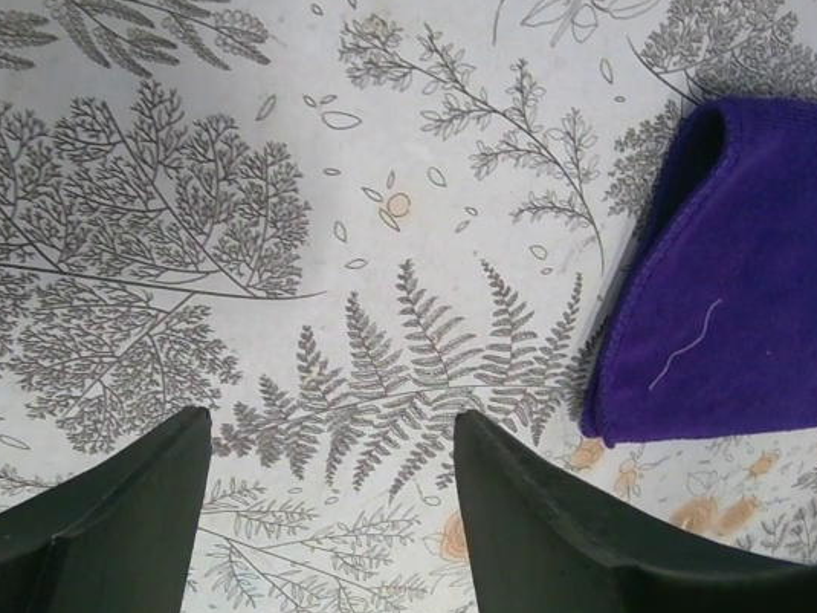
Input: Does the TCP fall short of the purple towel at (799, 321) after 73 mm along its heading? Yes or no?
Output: Yes
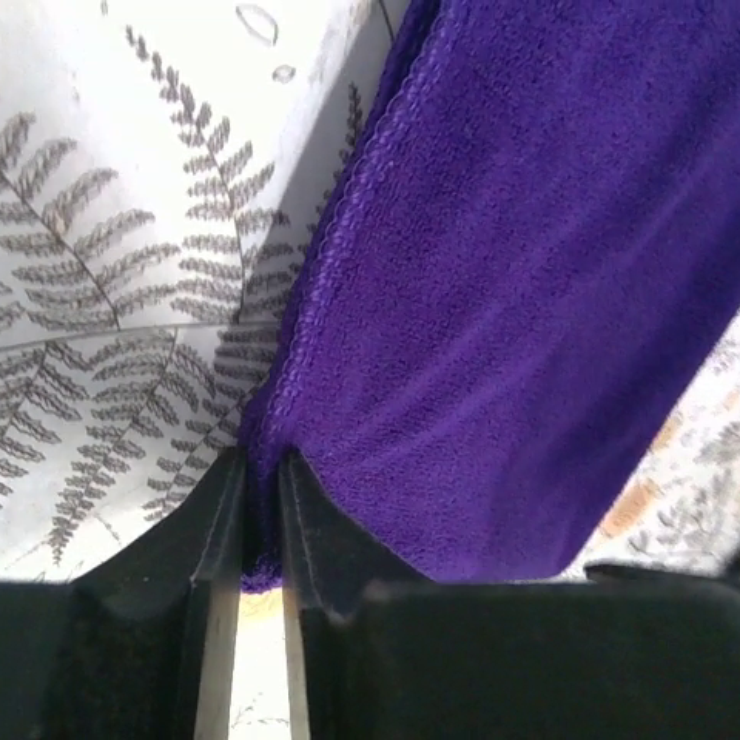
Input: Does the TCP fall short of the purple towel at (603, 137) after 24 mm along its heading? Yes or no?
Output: Yes
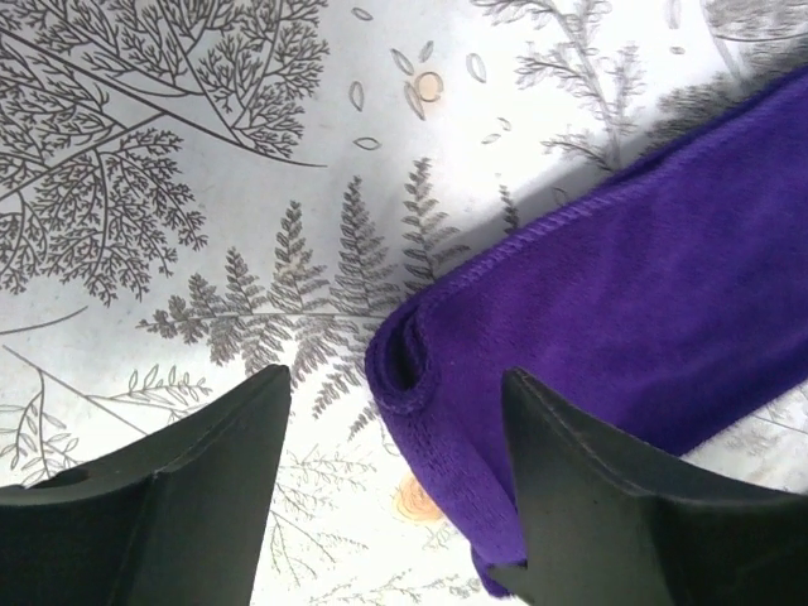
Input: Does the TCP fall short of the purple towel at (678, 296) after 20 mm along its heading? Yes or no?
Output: Yes
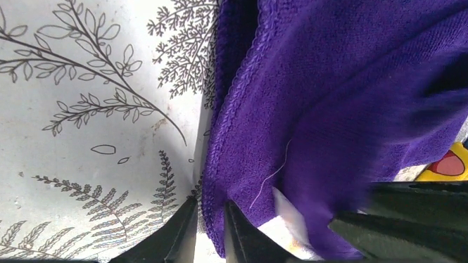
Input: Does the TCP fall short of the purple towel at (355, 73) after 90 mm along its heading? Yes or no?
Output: No
